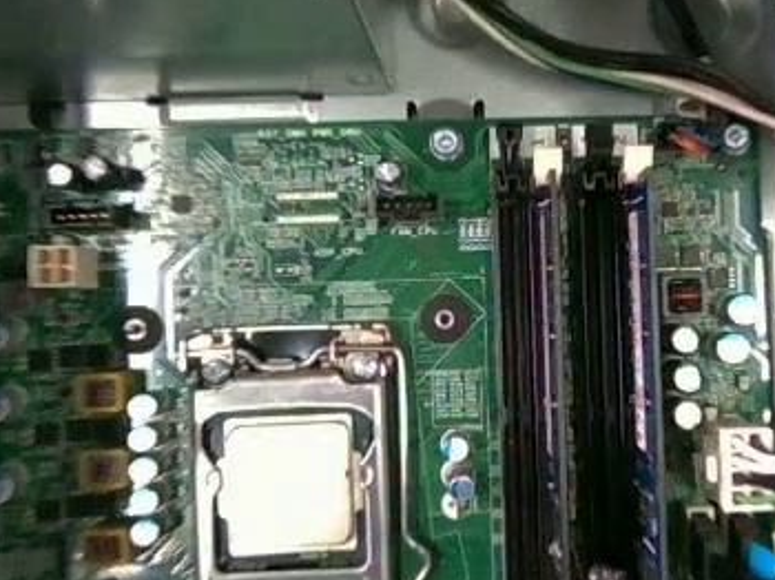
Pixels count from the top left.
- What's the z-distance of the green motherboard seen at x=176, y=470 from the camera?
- 20.9 cm
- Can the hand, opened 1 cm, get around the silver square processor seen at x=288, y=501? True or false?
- false
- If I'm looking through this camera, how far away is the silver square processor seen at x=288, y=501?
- 20.8 cm
